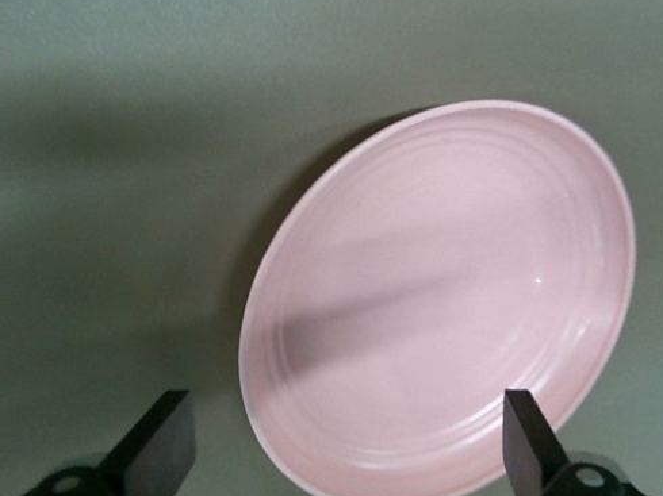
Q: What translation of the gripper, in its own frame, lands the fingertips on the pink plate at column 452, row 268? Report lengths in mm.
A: 43 mm right, 24 mm up and 86 mm forward
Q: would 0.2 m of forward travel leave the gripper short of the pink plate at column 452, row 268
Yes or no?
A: no
